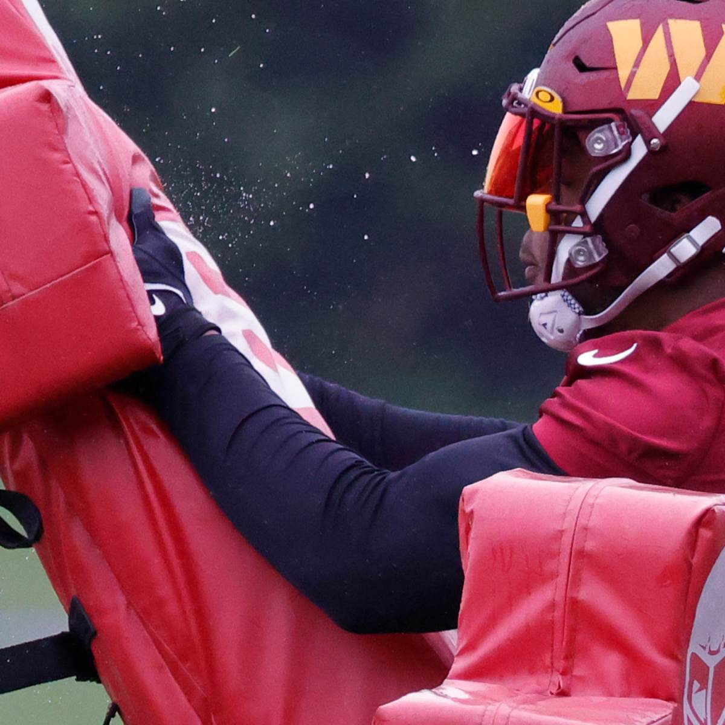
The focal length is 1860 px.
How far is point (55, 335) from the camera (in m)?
1.693
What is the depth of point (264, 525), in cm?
171.5
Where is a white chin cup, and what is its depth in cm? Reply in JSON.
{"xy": [557, 319], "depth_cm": 183.6}
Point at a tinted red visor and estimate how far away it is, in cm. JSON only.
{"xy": [521, 159], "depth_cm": 180.6}
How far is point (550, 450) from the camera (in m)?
1.654
